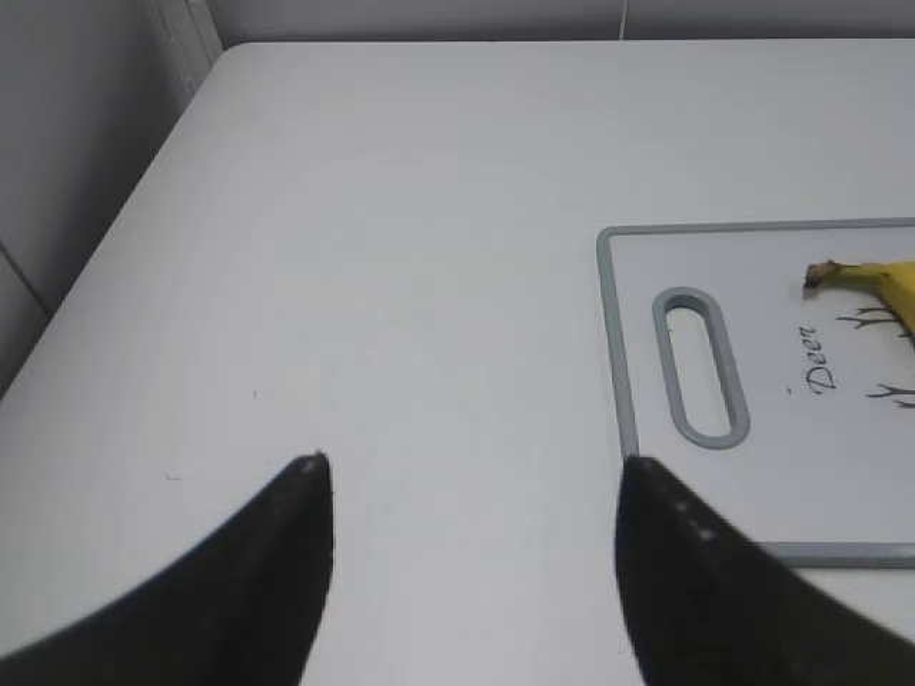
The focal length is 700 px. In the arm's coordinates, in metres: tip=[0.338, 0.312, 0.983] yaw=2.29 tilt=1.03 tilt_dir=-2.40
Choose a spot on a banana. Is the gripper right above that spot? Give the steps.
Banana: pixel (891, 282)
Where the gripper would land: below the picture
Offset right in the picture ≈ 0.236 m
Offset up in the picture ≈ 0.224 m
Picture right, in the arm's axes = (cos(yaw), sin(yaw)) = (cos(2.29), sin(2.29)) = (-0.659, 0.752)
Picture up, in the arm's axes = (-sin(yaw), cos(yaw)) = (-0.752, -0.659)
Move = offset right * picture right + offset up * picture up = 0.236 * (-0.659, 0.752) + 0.224 * (-0.752, -0.659) = (-0.324, 0.030) m
New position = tip + move = (0.338, 0.312) + (-0.324, 0.030) = (0.014, 0.342) m
Length of the move = sqrt((-0.324)^2 + 0.030^2) = 0.325 m
Lined up (within 0.02 m)? 0.325 >= 0.02, so no
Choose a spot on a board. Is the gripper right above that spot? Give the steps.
Board: pixel (808, 378)
Where the gripper would land: below the picture
Offset right in the picture ≈ 0.180 m
Offset up in the picture ≈ 0.171 m
Picture right, in the arm's axes = (cos(yaw), sin(yaw)) = (cos(2.29), sin(2.29)) = (-0.659, 0.752)
Picture up, in the arm's axes = (-sin(yaw), cos(yaw)) = (-0.752, -0.659)
Move = offset right * picture right + offset up * picture up = 0.180 * (-0.659, 0.752) + 0.171 * (-0.752, -0.659) = (-0.247, 0.023) m
New position = tip + move = (0.338, 0.312) + (-0.247, 0.023) = (0.091, 0.335) m
Length of the move = sqrt((-0.247)^2 + 0.023^2) = 0.248 m
Lined up (within 0.02 m)? 0.248 >= 0.02, so no
